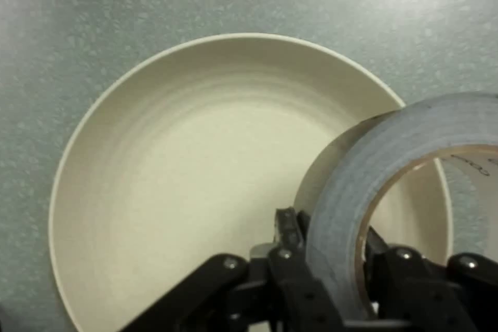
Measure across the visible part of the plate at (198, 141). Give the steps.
Real span ≈ 22.4 cm
Edge pixels: (52, 263), (339, 54)
Apparent span = √((339 - 52)² + (263 - 54)²) = 355 px
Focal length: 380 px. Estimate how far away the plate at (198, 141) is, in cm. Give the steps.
Distance = focal length × real span / apparent span = 380 × 22.4 / 355 = 24.0 cm
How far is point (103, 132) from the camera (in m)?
0.248
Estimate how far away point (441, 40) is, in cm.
25.9
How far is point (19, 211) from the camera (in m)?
0.278
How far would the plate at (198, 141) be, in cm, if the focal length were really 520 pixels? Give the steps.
Distance = focal length × real span / apparent span = 520 × 22.4 / 355 = 32.8 cm
